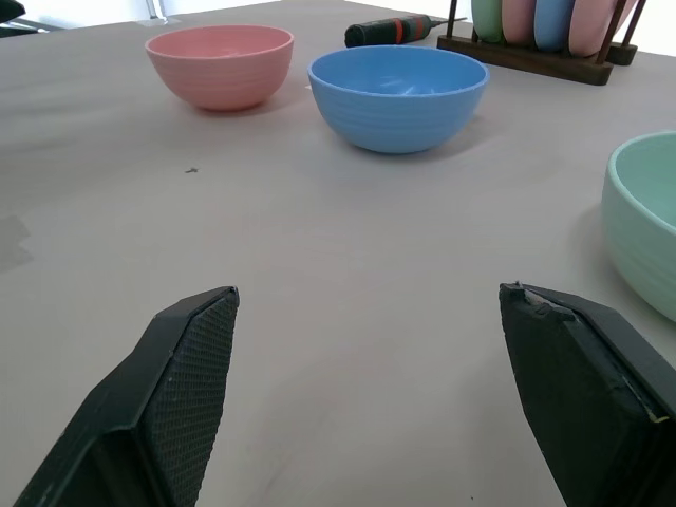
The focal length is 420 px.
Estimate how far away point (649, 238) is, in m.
0.16
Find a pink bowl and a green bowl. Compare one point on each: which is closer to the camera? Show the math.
Pink bowl: pixel (226, 68), depth: about 32.2 cm
Green bowl: pixel (646, 271), depth: about 16.5 cm
Comparison: 16.5 < 32.2
Closer: green bowl
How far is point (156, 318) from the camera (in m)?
0.08
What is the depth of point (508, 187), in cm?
28.1
